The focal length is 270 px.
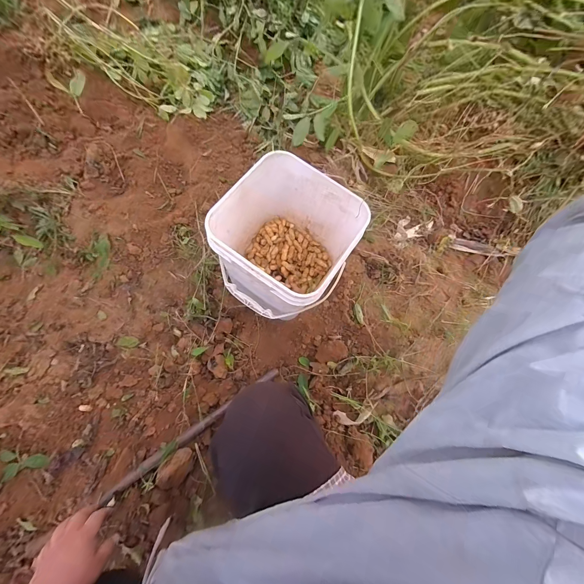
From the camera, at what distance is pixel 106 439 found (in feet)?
2.032

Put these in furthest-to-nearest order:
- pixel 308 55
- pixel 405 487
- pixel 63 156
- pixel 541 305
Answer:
1. pixel 308 55
2. pixel 63 156
3. pixel 541 305
4. pixel 405 487

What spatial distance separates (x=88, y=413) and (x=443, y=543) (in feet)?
2.514

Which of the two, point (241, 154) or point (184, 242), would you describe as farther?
point (241, 154)

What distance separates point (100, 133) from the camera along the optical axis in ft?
2.777

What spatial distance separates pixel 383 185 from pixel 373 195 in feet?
0.134

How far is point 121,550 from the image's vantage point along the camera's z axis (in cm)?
56.1

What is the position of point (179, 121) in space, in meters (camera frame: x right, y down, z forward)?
(-0.367, -0.559, 0.900)

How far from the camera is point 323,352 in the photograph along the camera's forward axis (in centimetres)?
69.7

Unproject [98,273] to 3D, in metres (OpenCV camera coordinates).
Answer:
(-0.555, -0.054, 0.788)

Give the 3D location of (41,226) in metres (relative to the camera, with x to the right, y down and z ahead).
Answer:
(-0.710, -0.186, 0.777)

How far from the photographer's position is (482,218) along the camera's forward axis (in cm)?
90.1

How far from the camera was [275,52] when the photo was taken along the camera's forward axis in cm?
97.4

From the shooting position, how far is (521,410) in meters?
0.184

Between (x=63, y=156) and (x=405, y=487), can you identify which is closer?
(x=405, y=487)

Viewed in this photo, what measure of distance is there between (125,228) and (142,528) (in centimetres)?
71.3

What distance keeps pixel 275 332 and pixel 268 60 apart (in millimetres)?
968

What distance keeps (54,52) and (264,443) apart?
1.274 m

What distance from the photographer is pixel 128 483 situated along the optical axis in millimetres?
588

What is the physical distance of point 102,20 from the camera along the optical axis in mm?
1049

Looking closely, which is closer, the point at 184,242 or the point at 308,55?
the point at 184,242

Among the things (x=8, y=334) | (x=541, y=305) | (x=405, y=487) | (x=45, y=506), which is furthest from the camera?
(x=8, y=334)

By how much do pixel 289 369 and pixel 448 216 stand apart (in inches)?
27.50
